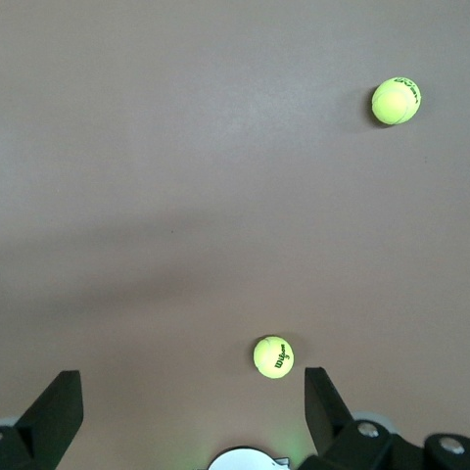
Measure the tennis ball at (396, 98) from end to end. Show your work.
Physical size ≈ 6.5 cm
Endpoints: (396, 77), (396, 123)
Apparent size = 123 - 77 = 46 px
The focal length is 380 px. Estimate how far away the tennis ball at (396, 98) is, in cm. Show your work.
Depth = focal length * physical size / apparent size = 380 * 6.5 / 46 = 53.7 cm
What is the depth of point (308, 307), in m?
0.671
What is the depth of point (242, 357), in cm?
69.1
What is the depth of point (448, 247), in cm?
64.8
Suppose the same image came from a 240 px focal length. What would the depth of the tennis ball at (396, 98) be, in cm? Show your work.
Depth = focal length * physical size / apparent size = 240 * 6.5 / 46 = 33.9 cm
